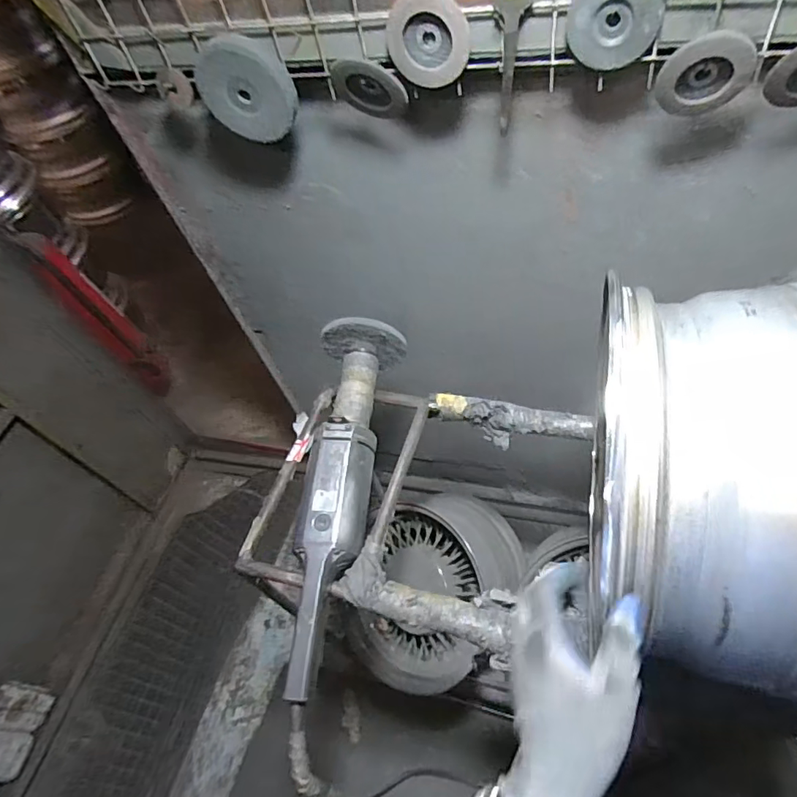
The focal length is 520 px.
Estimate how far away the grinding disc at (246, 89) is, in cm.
66.2
